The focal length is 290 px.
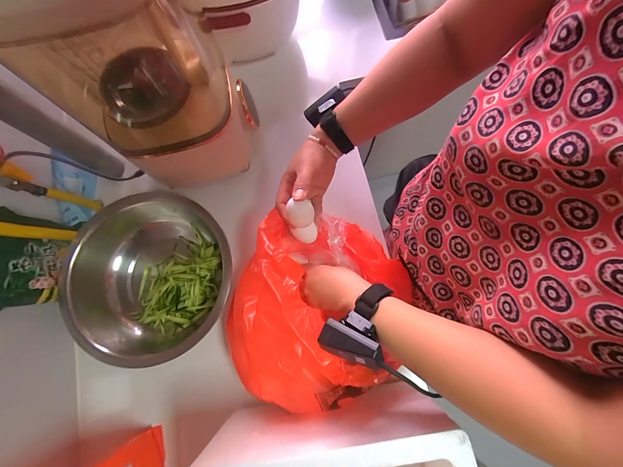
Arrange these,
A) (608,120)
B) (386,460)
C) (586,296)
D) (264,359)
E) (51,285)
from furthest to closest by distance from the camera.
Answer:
(51,285)
(264,359)
(386,460)
(586,296)
(608,120)

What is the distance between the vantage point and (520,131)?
225 millimetres

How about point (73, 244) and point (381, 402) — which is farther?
point (73, 244)

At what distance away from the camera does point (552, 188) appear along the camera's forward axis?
0.725ft

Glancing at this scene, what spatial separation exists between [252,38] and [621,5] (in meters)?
0.574

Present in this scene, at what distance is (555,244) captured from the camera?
22.2 cm

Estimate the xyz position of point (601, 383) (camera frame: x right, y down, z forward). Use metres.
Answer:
(0.215, 0.111, 0.213)

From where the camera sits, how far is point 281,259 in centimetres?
39.2

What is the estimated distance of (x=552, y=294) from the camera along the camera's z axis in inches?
8.45

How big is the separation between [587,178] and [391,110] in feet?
0.912

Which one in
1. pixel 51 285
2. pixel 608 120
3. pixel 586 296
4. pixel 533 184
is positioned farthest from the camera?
pixel 51 285

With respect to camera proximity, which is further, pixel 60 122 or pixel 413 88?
pixel 60 122

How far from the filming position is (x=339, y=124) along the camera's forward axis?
439 mm

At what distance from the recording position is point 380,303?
32.8cm

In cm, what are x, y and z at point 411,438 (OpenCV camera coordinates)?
(10.8, 22.1, 31.1)

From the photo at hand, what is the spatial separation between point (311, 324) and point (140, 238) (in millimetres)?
402

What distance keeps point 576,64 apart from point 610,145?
63 mm

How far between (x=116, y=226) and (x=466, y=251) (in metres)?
0.563

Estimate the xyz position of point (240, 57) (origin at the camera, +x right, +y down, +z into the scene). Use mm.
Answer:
(-154, -384, 628)

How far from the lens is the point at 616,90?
0.562 feet

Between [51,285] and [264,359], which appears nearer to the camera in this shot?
[264,359]

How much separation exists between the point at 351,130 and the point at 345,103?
4.1cm

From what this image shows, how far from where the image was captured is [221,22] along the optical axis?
0.518m
